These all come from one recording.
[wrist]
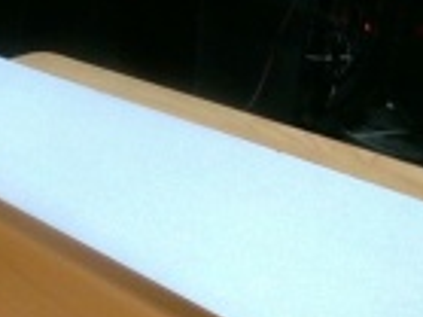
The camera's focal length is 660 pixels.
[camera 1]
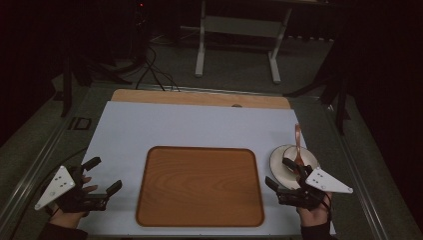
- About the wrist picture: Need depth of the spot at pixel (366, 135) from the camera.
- ~219.5 cm.
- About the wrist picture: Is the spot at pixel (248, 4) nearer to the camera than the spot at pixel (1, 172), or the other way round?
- The spot at pixel (1, 172).
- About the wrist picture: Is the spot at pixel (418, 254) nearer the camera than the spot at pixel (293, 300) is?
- No.
